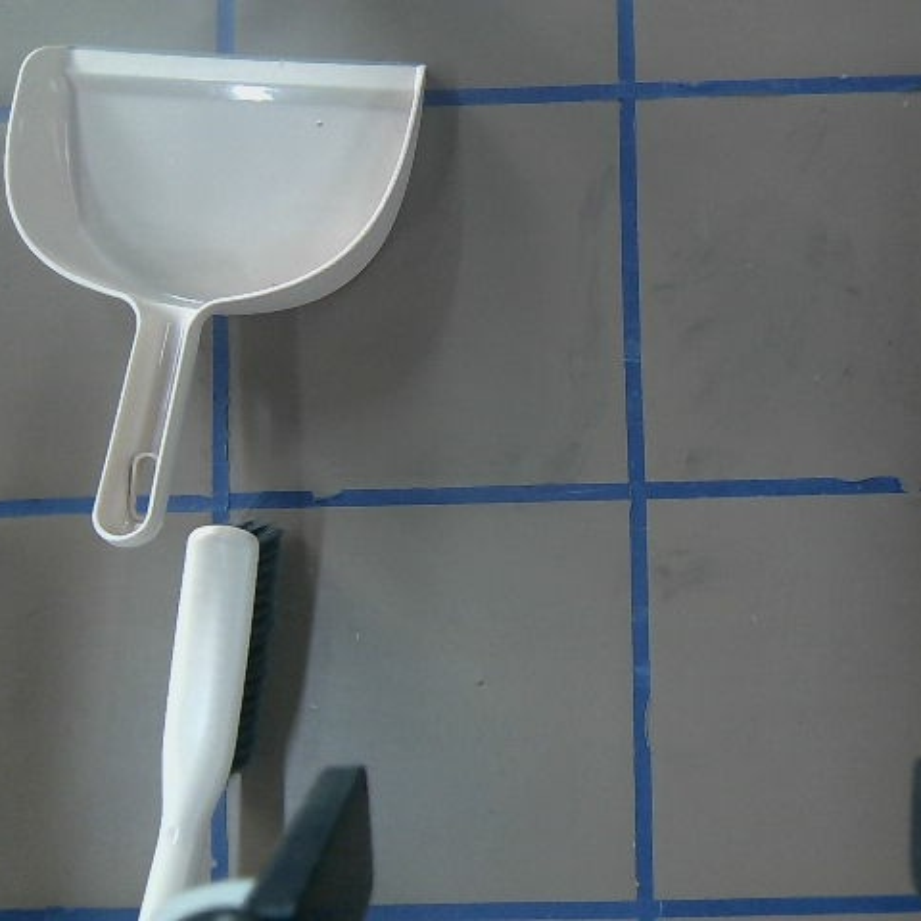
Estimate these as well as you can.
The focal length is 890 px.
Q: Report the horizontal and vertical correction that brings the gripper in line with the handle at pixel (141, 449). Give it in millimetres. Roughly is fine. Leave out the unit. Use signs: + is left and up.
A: 234, 36
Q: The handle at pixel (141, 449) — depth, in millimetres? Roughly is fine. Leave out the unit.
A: 457
